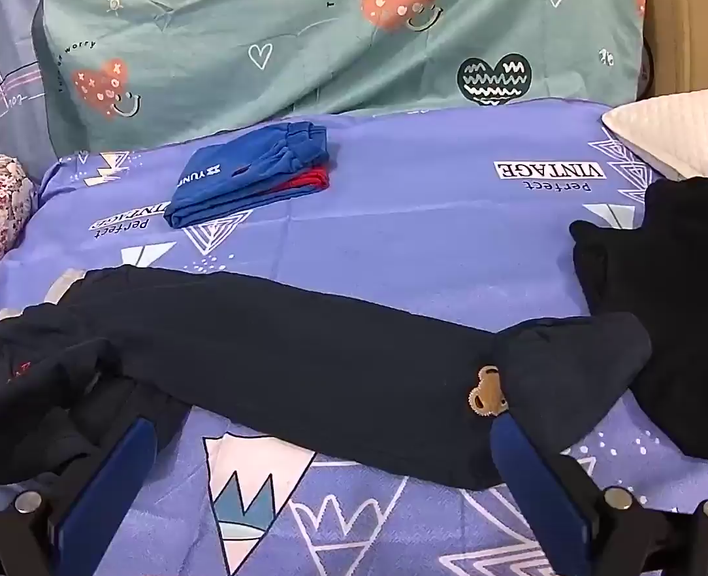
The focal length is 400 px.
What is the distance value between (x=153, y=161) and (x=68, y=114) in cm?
27.3

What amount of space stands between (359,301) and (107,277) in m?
0.298

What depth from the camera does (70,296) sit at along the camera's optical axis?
386mm

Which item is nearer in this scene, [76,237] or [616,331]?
[616,331]

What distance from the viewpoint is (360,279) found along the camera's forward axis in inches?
14.65

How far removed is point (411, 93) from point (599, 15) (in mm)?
430

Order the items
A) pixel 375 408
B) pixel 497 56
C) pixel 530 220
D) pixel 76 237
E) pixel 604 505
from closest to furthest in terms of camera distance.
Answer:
pixel 604 505 → pixel 375 408 → pixel 530 220 → pixel 76 237 → pixel 497 56

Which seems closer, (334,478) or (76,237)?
(334,478)

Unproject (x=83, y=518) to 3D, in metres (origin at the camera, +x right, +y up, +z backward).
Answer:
(-0.056, -0.048, -0.060)

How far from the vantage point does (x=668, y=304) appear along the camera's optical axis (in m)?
0.263

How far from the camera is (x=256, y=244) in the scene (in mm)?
444

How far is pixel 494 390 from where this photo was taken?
9.68 inches

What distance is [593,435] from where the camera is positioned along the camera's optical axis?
0.209 meters

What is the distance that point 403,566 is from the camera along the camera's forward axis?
163mm

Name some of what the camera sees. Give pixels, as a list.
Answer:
- white pillow (671, 129)

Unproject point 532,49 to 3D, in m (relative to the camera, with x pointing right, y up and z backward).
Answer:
(0.335, 0.438, -0.594)

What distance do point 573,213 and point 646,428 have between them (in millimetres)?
292

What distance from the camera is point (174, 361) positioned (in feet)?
0.917
